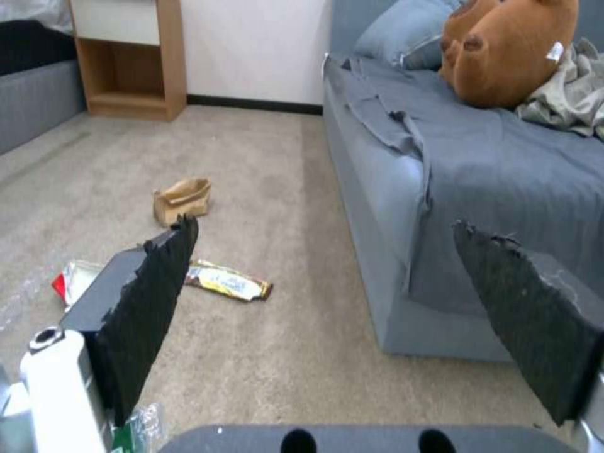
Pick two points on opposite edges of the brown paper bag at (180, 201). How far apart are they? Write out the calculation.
Physical span ≈ 16.4 cm
Endpoints: (153, 210), (210, 192)
Apparent span = √((210 - 153)² + (210 - 192)²) = 60 px
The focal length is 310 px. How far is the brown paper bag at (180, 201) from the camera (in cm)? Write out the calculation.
Depth = focal length × physical span / apparent span = 310 × 16.4 / 60 = 84.7 cm
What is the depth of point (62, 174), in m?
1.044
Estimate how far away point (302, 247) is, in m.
0.843
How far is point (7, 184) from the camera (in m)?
0.962
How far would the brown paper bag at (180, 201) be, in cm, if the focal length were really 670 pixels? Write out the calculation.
Depth = focal length × physical span / apparent span = 670 × 16.4 / 60 = 183.1 cm
